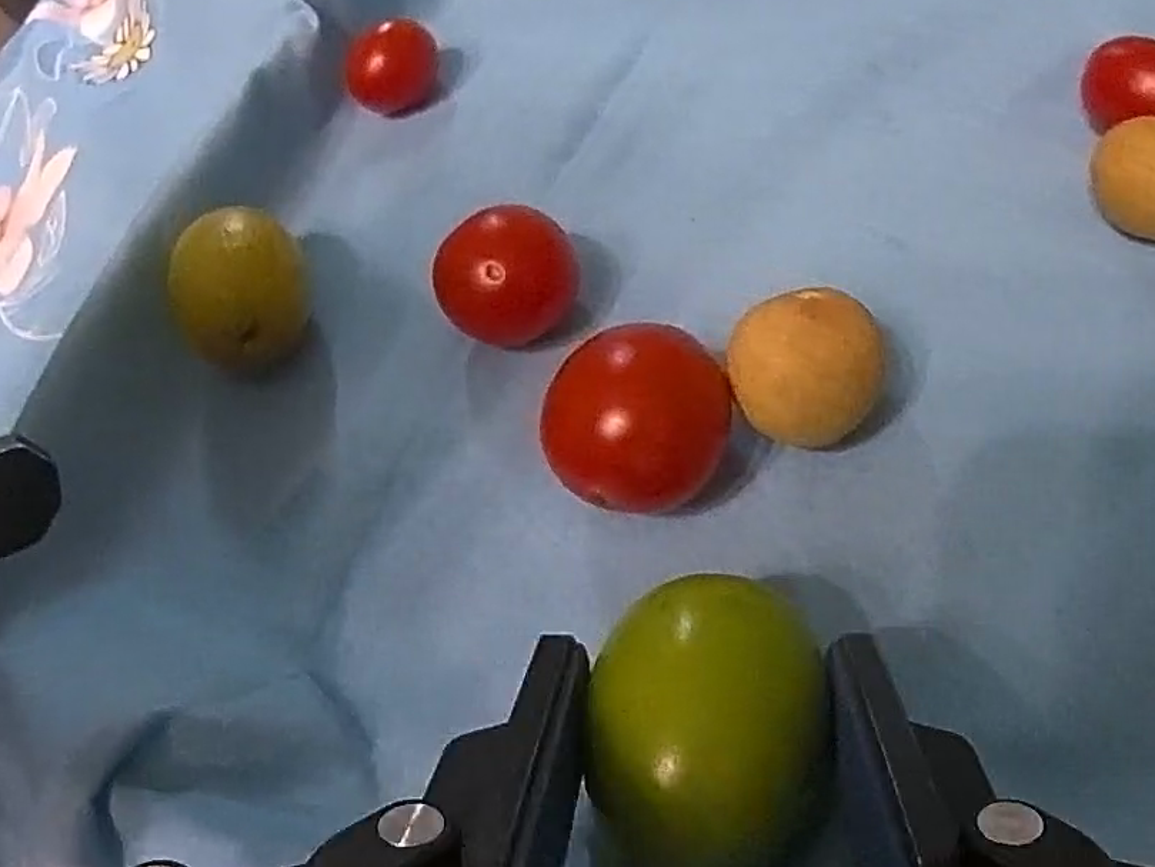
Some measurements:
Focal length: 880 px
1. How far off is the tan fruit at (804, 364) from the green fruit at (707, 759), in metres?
That's roughly 0.064 m.
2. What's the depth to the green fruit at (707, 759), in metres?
Maybe 0.096 m.
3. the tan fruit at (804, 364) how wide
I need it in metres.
roughly 0.026 m
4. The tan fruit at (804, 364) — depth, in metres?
Maybe 0.135 m.
